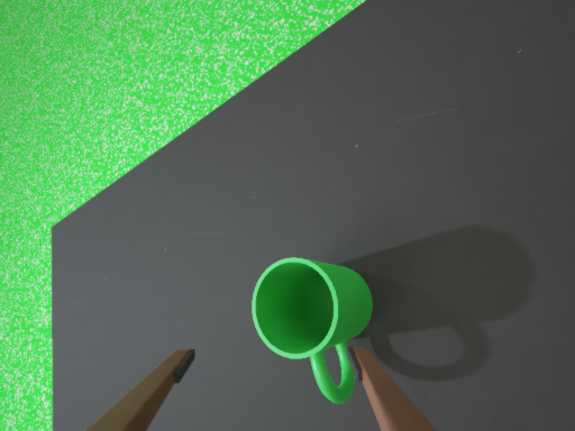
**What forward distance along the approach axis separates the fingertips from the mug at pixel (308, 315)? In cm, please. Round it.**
About 14 cm.

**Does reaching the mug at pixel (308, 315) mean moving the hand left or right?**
From what I can see, right.

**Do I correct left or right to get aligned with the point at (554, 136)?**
Looks like right.

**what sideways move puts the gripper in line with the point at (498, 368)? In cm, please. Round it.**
That's 16 cm right.

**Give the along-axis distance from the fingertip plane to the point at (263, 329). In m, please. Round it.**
About 0.07 m along the axis.

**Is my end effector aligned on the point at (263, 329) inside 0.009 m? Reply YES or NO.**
NO

